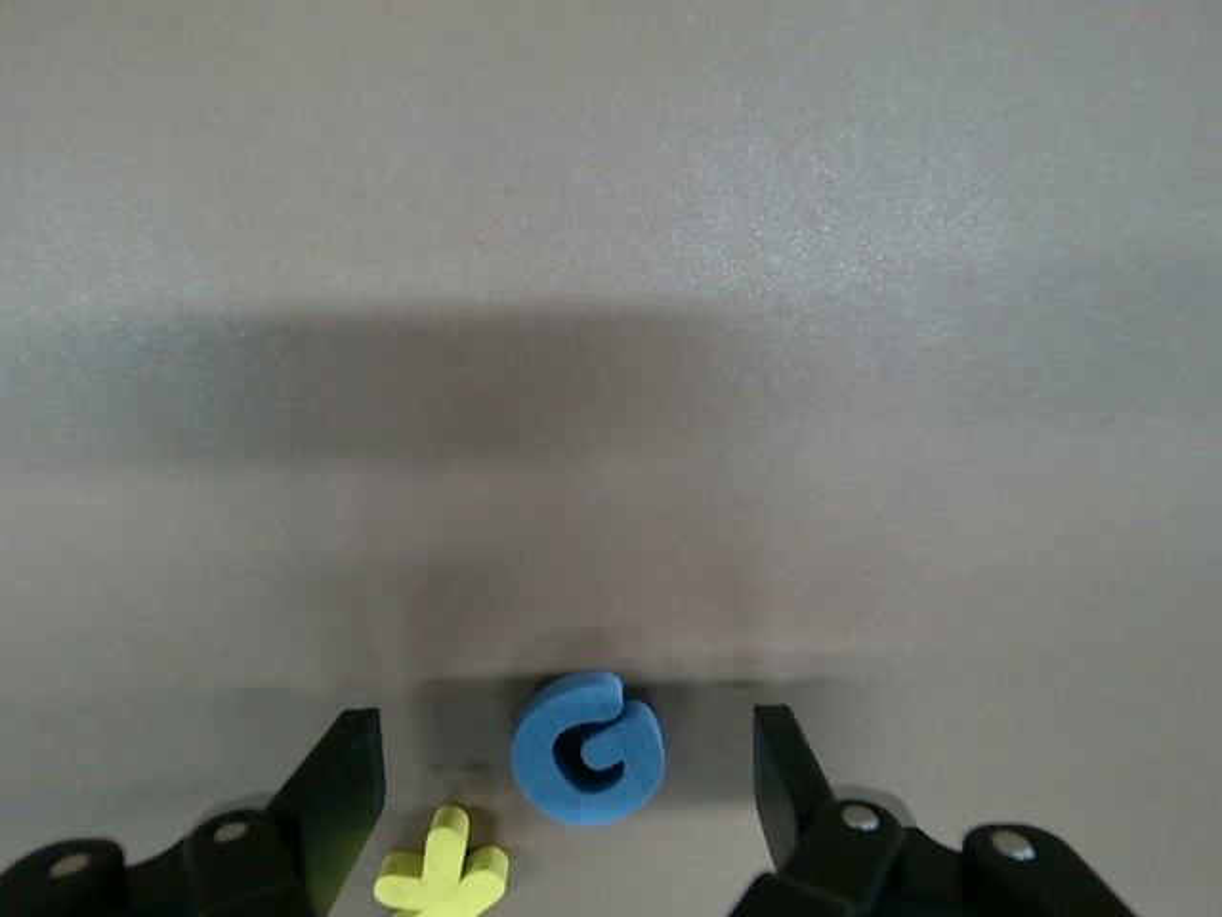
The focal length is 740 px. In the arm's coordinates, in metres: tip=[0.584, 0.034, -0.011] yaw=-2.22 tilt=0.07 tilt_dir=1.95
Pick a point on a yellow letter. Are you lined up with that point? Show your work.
Yellow letter: at (443, 872)
Going straight down, the gripper lands at: (566, 730)
Gap right in the picture ~ -0.026 m
Gap up in the picture ~ -0.026 m
Picture right, in the arm's axes = (cos(yaw), sin(yaw)) = (cos(-2.22), sin(-2.22)) = (-0.605, -0.797)
Picture up, in the arm's axes = (-sin(yaw), cos(yaw)) = (0.797, -0.605)
Move = gap right * picture right + gap up * picture up = -0.026 * (-0.605, -0.797) + (-0.026) * (0.797, -0.605) = (-0.005, 0.036) m
Goal = tip + move = (0.584, 0.034) + (-0.005, 0.036) = (0.579, 0.070) m
Length of the move = sqrt((-0.005)**2 + 0.036**2) = 0.036 m
Lined up (within 0.02 m)? 0.036 >= 0.02, so no
